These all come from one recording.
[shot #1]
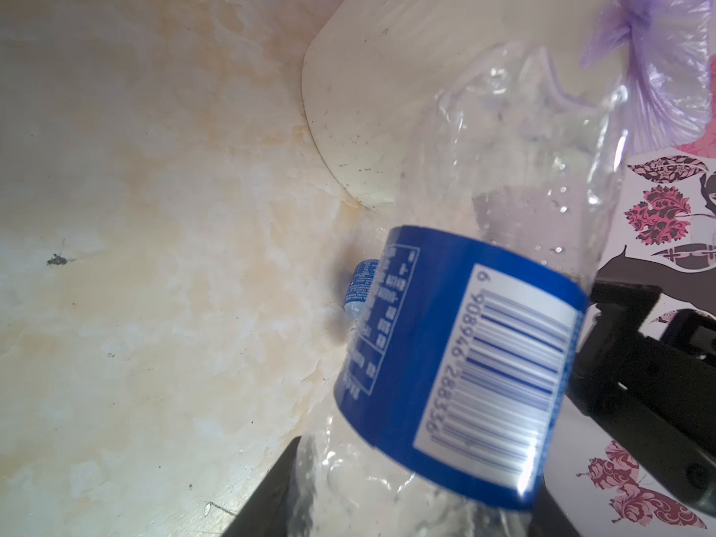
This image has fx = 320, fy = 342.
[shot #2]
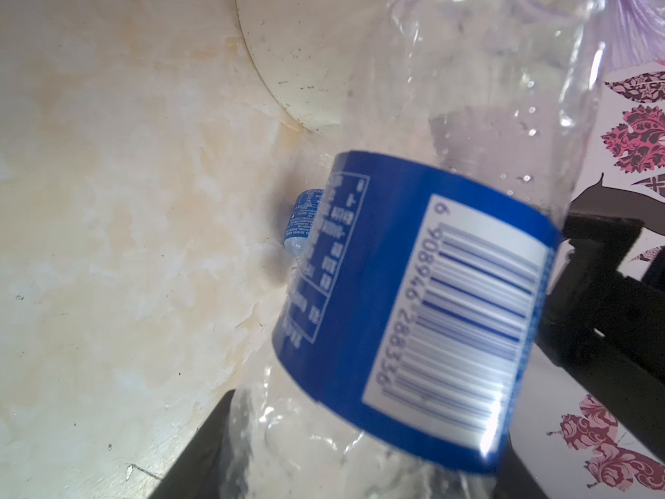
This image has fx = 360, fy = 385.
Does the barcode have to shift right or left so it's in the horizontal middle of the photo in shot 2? Left.
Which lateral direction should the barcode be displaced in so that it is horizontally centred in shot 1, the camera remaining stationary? Left.
